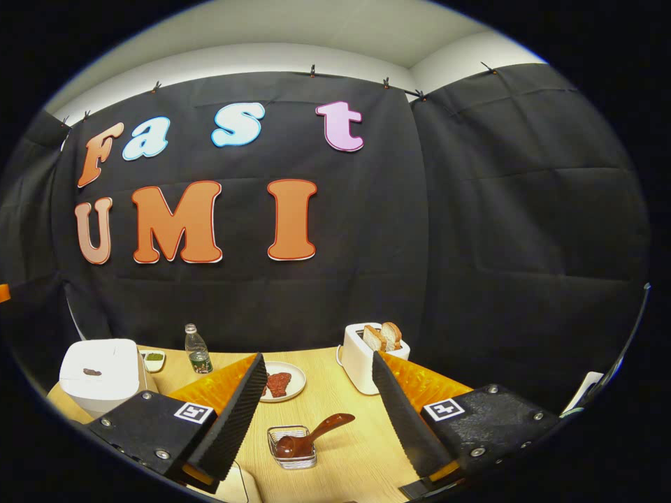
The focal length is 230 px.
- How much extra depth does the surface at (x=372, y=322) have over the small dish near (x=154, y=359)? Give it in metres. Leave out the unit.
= 0.376
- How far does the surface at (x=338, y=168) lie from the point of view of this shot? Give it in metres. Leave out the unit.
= 0.775
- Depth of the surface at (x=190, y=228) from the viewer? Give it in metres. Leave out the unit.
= 0.638
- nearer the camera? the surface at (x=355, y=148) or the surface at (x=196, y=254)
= surface at (x=196, y=254)
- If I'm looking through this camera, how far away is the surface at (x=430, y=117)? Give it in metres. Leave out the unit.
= 0.828
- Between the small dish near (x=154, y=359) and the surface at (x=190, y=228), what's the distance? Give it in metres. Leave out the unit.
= 0.563
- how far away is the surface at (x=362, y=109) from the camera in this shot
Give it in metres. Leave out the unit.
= 0.775
